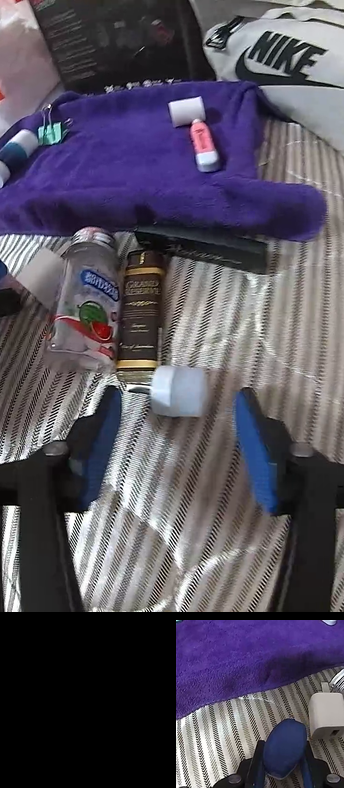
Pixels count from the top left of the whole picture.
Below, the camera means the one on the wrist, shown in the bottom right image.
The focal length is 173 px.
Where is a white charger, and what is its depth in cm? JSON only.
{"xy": [329, 716], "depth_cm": 11.8}
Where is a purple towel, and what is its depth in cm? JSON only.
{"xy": [229, 642], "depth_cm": 17.5}
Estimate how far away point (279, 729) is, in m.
0.10
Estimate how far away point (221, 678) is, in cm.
11.8
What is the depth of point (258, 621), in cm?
19.8
